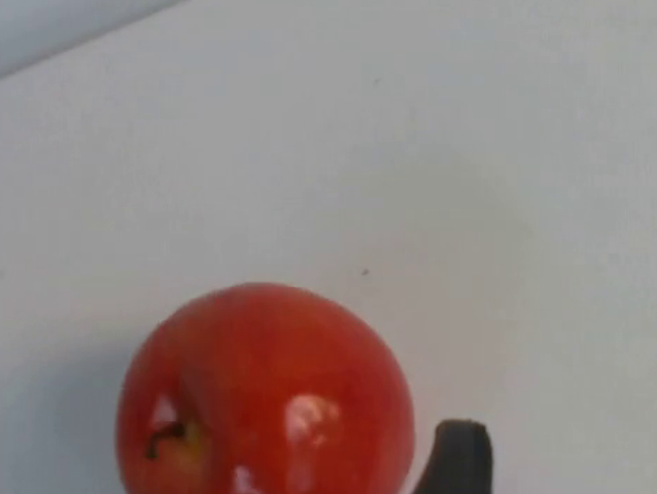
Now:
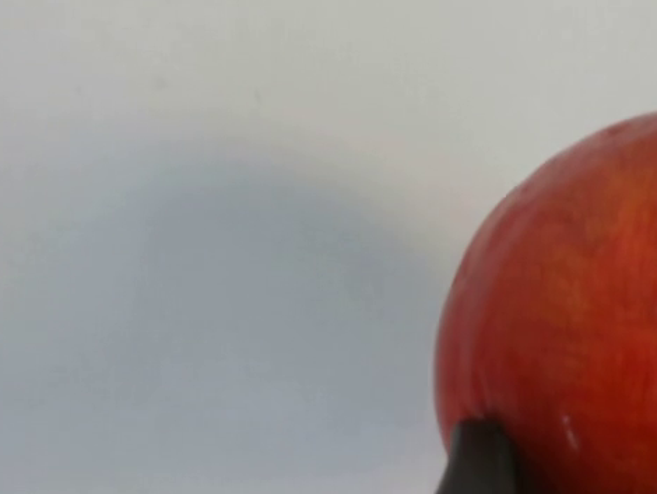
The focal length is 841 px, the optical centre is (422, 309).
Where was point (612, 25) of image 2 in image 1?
[308, 149]
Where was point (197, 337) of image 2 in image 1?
[64, 445]
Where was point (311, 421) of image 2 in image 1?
hidden
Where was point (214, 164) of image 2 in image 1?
[54, 323]
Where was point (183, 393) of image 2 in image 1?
[61, 486]
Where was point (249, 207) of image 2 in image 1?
[83, 345]
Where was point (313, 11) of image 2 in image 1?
[103, 199]
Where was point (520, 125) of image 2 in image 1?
[258, 233]
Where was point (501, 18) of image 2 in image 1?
[231, 166]
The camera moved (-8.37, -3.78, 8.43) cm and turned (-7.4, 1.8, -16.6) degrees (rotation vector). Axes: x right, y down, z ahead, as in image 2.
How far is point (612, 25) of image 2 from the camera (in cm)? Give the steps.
In image 1: (308, 149)
Lens distortion: small
Corrected for the turn = (308, 149) rotated by (7.4, -1.8, 16.6) degrees = (345, 2)
Disparity in x = 345 - 612 = -267 px
Pixels from centre = 345 - 422 = -77 px
Depth = (focal length * move right - pixels from centre * move ahead) / disparity = (841 * (-8.37) - (-77) * 8.43) / (-267) = (-7039.17 - (-649.11)) / (-267) = -6390.06 / (-267) = 23.9 cm
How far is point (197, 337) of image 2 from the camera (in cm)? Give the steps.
In image 1: (64, 445)
Lens distortion: small
Corrected for the turn = (64, 445) rotated by (7.4, -1.8, 16.6) degrees = (26, 226)
Disparity in x = 26 - 197 = -171 px
Pixels from centre = 26 - 422 = -396 px
Depth = (focal length * move right - pixels from centre * move ahead) / disparity = (841 * (-8.37) - (-396) * 8.43) / (-171) = (-7039.17 - (-3338.28)) / (-171) = -3700.89 / (-171) = 21.6 cm
